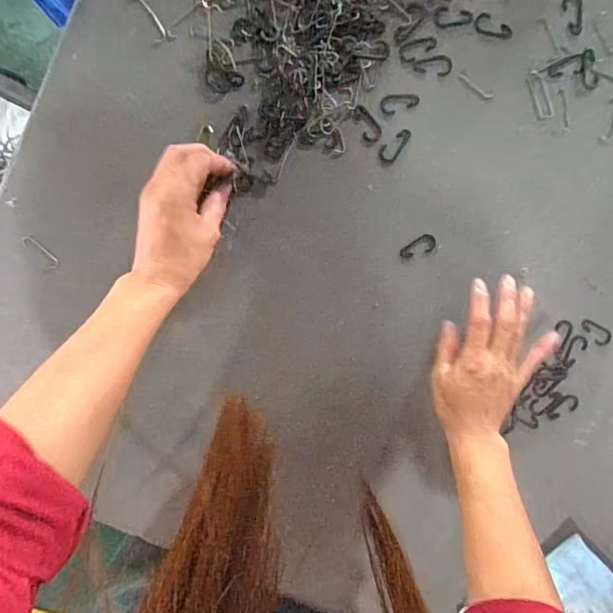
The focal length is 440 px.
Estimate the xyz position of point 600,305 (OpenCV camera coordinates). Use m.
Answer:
(0.306, -0.001, 0.461)

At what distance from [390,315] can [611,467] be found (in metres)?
0.30

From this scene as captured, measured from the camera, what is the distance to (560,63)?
42.8 centimetres

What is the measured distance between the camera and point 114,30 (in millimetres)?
403

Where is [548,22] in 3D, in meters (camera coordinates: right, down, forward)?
(0.229, -0.269, 0.424)

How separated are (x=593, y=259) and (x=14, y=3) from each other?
4.169 ft

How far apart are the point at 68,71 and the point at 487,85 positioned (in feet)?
1.29

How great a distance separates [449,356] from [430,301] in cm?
5.9

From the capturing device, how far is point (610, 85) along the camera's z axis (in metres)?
0.43

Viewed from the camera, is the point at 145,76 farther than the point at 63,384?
Yes

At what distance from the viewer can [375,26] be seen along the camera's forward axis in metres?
0.41

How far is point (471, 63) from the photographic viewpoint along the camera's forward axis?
42.2 centimetres

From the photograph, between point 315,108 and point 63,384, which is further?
point 315,108

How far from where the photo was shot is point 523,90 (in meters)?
0.43

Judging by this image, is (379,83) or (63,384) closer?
(63,384)

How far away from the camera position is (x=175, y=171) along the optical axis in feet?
1.12

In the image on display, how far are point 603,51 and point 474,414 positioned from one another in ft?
1.21

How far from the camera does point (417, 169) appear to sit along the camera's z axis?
43.4cm

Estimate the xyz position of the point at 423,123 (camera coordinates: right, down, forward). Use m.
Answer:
(0.113, -0.177, 0.428)

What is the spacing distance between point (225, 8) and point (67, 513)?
0.43 m

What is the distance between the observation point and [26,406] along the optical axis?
0.27m
